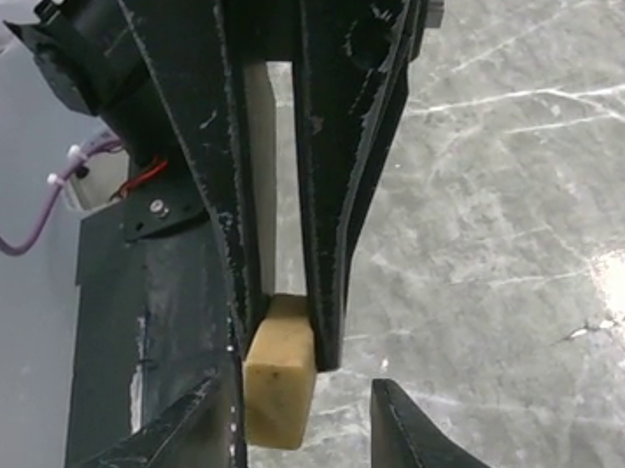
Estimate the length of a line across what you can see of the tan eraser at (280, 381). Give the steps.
Real size ≈ 3.6 cm
Opposite edges: (280, 295), (280, 447)
Size in the image = 447 − 295 = 152 px
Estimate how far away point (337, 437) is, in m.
0.361
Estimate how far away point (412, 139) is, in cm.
44.2
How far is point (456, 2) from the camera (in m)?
0.490
